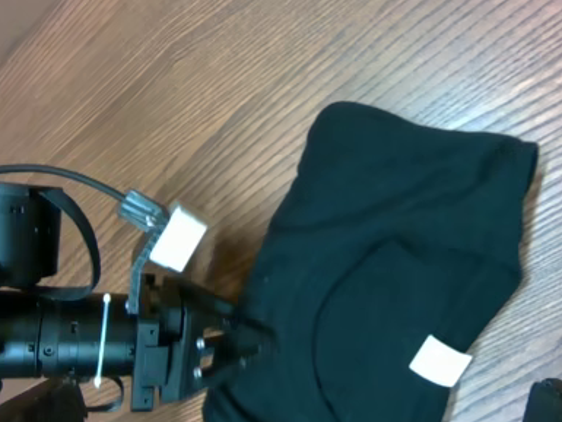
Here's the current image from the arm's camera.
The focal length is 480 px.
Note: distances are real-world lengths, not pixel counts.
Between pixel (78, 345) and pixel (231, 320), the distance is 9.7 cm.
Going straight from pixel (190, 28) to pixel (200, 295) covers 26.7 cm.
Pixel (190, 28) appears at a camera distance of 46.8 cm.
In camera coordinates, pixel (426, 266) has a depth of 33.0 cm.
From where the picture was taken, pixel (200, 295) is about 35.2 cm away.
